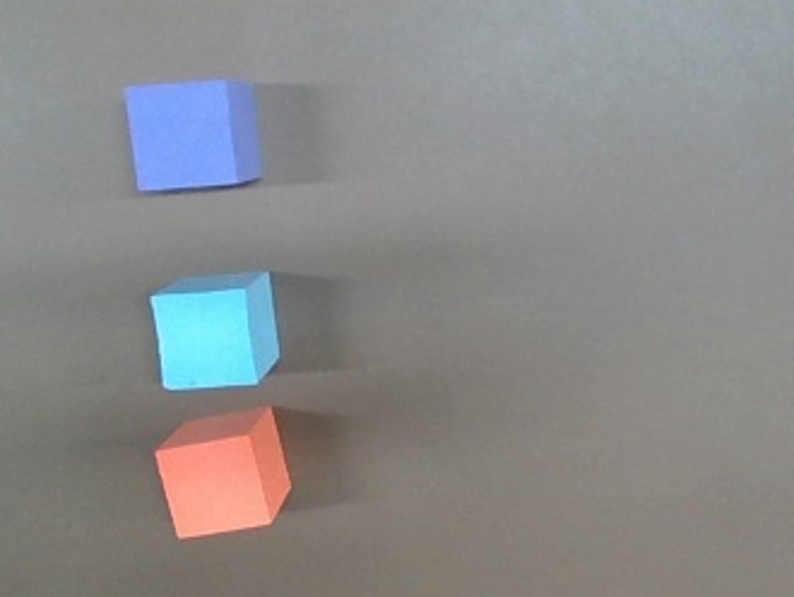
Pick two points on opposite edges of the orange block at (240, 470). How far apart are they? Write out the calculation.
Real span ≈ 7.8 cm
Opposite edges: (163, 484), (284, 463)
Apparent span = √((284 − 163)² + (484 − 463)²) = 123 px
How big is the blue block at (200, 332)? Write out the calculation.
Real span ≈ 7.2 cm
Opposite edges: (157, 337), (274, 326)
Apparent span = √((274 − 157)² + (337 − 326)²) = 118 px
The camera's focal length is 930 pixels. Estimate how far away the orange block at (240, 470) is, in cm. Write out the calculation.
Depth = focal length × real span ÷ apparent span = 930 × 7.8 ÷ 123 = 59.0 cm
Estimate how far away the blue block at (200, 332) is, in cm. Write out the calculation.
Depth = focal length × real span ÷ apparent span = 930 × 7.2 ÷ 118 = 56.7 cm
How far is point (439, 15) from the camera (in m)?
0.577
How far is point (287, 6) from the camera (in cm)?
58.0
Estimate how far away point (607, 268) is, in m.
0.604
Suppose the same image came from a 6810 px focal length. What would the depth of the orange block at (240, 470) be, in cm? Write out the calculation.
Depth = focal length × real span ÷ apparent span = 6810 × 7.8 ÷ 123 = 431.9 cm
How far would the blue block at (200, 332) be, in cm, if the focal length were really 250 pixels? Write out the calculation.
Depth = focal length × real span ÷ apparent span = 250 × 7.2 ÷ 118 = 15.3 cm
